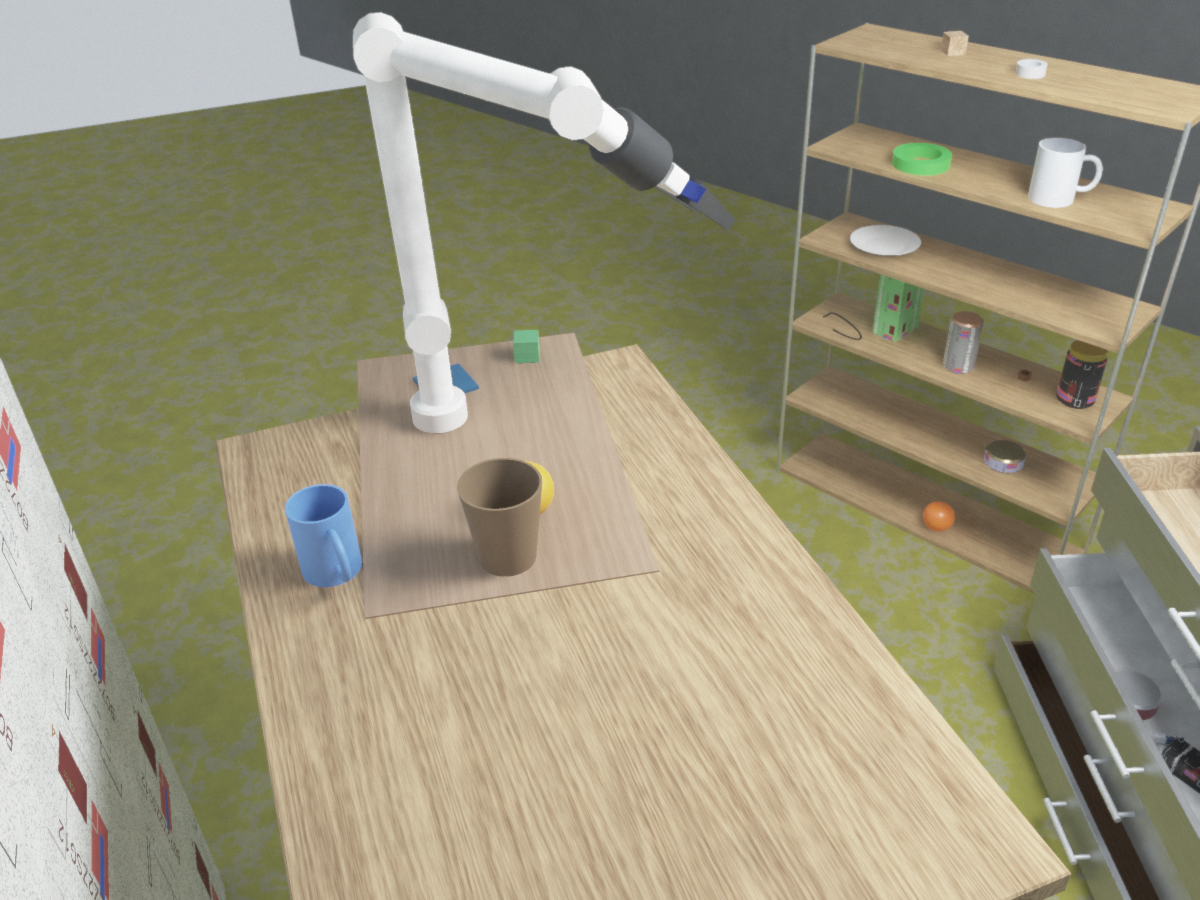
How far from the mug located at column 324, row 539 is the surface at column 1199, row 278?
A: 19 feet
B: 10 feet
B
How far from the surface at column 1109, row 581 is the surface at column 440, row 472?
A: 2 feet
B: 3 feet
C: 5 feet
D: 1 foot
C
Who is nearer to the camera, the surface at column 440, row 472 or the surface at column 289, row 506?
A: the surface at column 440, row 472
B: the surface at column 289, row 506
B
